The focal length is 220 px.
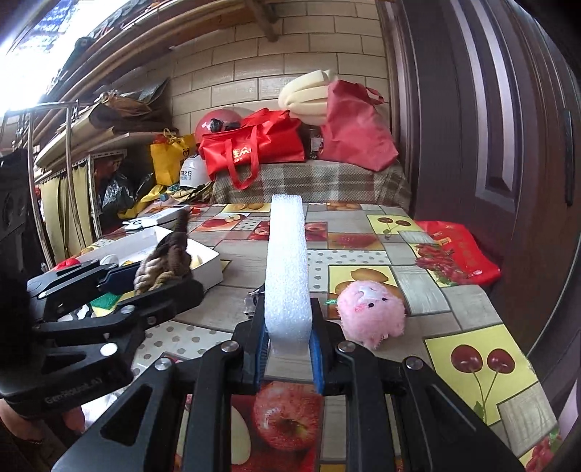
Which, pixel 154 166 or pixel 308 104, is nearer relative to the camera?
pixel 308 104

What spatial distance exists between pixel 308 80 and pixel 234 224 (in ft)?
2.003

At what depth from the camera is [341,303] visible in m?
0.218

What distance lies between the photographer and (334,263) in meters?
0.346

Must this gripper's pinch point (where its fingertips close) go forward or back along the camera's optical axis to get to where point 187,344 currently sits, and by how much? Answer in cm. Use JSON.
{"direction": "forward", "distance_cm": 7.0}

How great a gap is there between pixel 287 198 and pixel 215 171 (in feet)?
2.482

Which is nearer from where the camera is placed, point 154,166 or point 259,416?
point 259,416

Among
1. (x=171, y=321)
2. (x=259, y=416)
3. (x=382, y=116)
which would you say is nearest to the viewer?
(x=259, y=416)

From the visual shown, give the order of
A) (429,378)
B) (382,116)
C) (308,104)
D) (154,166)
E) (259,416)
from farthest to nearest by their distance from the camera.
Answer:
1. (154,166)
2. (382,116)
3. (308,104)
4. (259,416)
5. (429,378)

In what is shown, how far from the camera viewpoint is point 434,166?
2.016 feet

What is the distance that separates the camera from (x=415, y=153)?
65.0 centimetres

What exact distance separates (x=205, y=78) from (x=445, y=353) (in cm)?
144.0

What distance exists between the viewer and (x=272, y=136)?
71.2 cm

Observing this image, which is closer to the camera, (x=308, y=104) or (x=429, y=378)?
(x=429, y=378)

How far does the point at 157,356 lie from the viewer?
0.178m

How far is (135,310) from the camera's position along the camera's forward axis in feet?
0.285

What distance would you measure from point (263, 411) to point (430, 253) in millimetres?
363

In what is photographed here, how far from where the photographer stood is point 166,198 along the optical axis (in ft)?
2.902

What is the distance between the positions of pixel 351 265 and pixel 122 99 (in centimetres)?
118.3

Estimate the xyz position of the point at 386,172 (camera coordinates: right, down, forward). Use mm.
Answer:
(321, -238, 648)

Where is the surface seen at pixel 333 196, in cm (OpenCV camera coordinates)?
(15.6, -17.1, 74.5)

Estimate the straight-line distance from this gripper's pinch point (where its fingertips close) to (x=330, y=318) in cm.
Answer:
12.6

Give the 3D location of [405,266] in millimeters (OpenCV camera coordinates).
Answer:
(185, 32, 318)

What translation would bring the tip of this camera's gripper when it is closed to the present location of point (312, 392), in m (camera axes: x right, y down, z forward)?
(0.018, 0.080, 0.022)

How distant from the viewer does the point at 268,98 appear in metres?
0.953

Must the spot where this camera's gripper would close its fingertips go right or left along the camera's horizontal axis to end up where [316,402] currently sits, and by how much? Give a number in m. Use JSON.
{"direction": "right", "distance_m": 0.021}

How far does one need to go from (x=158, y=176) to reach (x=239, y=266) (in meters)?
0.902
